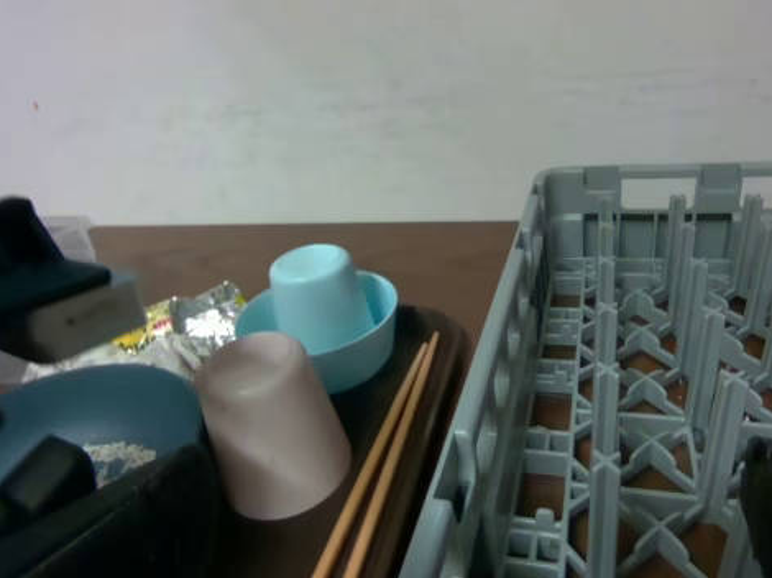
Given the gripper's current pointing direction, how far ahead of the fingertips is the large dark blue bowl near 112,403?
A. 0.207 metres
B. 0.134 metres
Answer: A
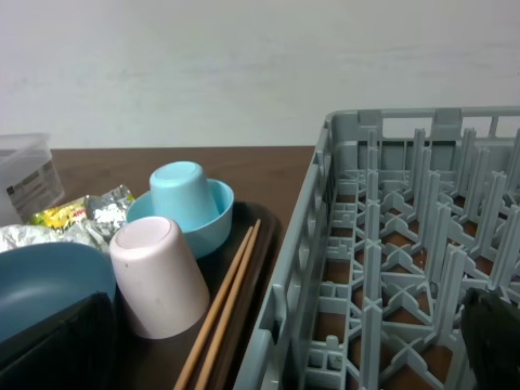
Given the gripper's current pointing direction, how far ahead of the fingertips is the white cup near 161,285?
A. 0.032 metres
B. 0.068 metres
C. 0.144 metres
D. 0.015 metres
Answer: C
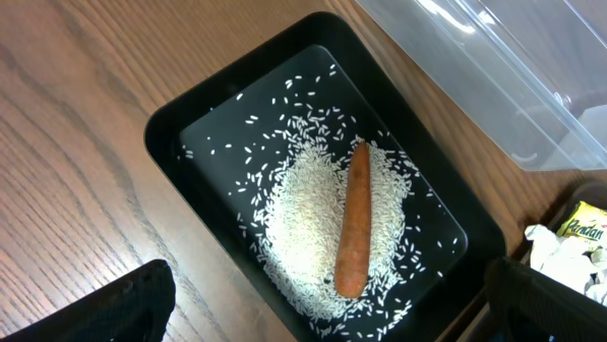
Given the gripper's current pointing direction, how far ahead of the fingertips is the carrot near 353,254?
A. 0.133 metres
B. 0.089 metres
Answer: A
